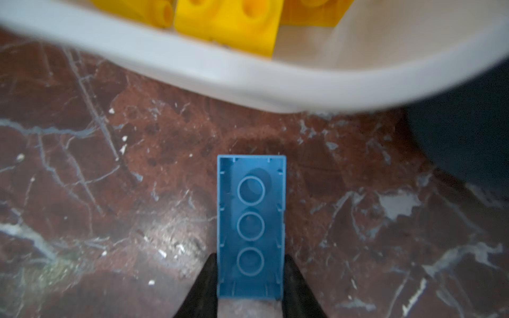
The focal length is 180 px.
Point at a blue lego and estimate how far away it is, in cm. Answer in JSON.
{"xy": [251, 177], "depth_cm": 8.1}
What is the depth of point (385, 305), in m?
0.099
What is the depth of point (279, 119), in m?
0.096
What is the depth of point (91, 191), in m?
0.100
